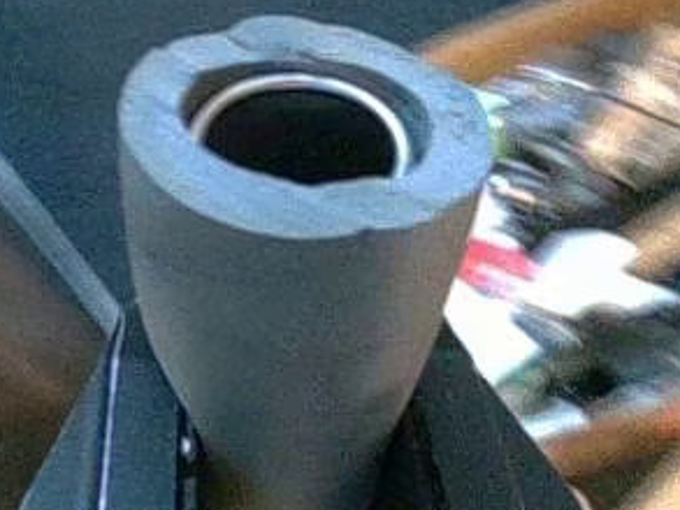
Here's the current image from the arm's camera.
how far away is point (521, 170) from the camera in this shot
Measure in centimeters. It's 79.4 cm away.
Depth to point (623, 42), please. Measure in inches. Depth: 32.4 in.
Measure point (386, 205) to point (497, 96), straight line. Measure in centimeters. It's about 76.2 cm.
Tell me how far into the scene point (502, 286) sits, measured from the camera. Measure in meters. 0.748 m, roughly.
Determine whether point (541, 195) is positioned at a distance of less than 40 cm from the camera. No.
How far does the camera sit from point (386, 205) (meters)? It's roughly 0.062 m from the lens.
